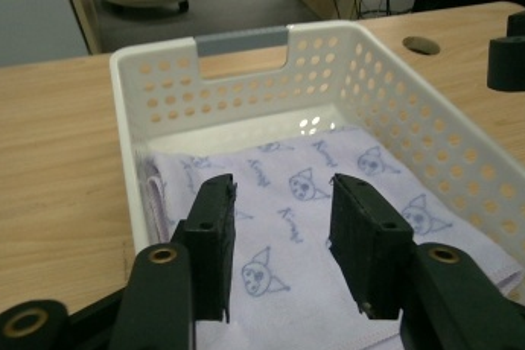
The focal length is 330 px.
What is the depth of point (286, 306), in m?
0.182
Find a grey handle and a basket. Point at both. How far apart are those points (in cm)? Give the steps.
Grey handle: at (244, 40), depth ≈ 26.7 cm
Basket: at (397, 114), depth ≈ 25.8 cm
Offset across the image ≈ 13.6 cm
Depth offset = 26.7 - 25.8 = 0.9 cm
Straight-line distance = sqrt(offset across the image^2 + depth offset^2) = sqrt(13.6^2 + 0.9^2) = 13.6 cm
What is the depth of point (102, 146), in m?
0.294
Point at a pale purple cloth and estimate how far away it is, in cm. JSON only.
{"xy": [308, 229], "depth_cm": 21.4}
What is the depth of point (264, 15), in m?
1.736
